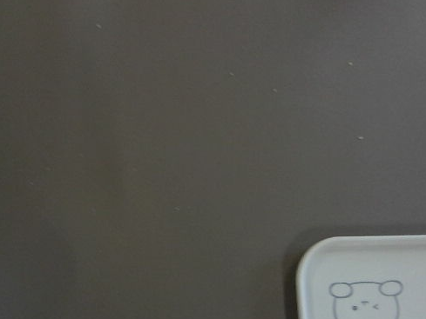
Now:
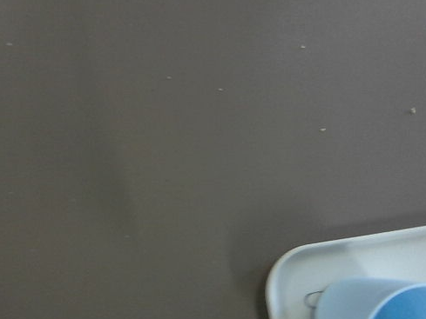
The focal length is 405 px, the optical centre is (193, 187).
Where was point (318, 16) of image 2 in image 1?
[364, 42]
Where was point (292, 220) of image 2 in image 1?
[325, 214]
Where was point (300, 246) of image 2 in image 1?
[331, 237]
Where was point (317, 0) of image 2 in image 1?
[364, 28]
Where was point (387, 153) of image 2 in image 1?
[412, 166]
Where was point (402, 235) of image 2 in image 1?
[420, 240]
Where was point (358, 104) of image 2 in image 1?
[391, 121]
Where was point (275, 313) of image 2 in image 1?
[302, 295]
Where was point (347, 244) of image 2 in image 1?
[371, 242]
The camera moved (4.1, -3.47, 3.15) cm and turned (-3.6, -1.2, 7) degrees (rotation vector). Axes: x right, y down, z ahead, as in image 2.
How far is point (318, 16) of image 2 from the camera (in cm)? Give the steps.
Same point in image 1: (364, 42)
Lens distortion: small
Without the rotation = (364, 42) rotated by (3.6, 1.2, -7) degrees = (358, -10)
Shift in x = 358 - 318 = 40 px
Pixels from centre = 358 - 193 = 165 px
Depth = (focal length × move right - pixels from centre × move ahead) / shift = (405 × 4.1 - 165 × 3.15) / 40 = (1660.5 - 519.75) / 40 = 1140.75 / 40 = 28.5 cm
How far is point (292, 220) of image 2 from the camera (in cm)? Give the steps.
Same point in image 1: (325, 214)
Lens distortion: small
Without the rotation = (325, 214) rotated by (3.6, 1.2, -7) degrees = (335, 172)
Shift in y = 172 - 220 = -48 px
Pixels from centre = 172 - 187 = -15 px
Depth = (focal length × move down - pixels from centre × move ahead) / shift = (405 × (-3.47) - (-15) × 3.15) / (-48) = (-1405.35 - (-47.25)) / (-48) = -1358.1 / (-48) = 28.3 cm
